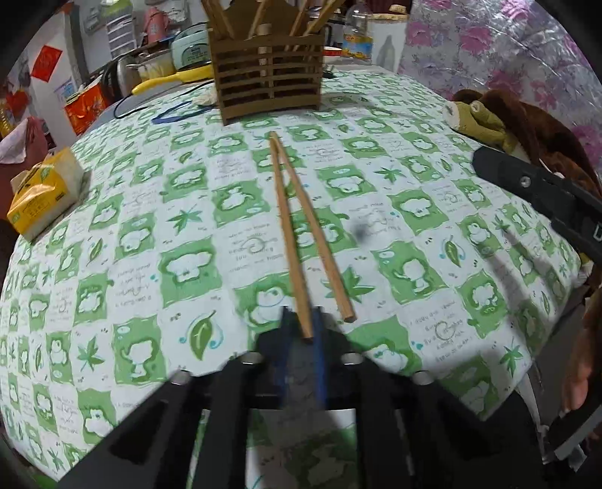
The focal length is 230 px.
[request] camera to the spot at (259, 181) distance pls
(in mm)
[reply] 189 mm
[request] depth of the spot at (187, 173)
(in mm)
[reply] 194 mm
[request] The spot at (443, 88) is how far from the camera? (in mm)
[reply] 481 mm
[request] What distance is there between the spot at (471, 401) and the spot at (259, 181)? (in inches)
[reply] 9.0 in
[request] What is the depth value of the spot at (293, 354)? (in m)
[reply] 0.115 m
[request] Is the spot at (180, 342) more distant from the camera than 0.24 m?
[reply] no
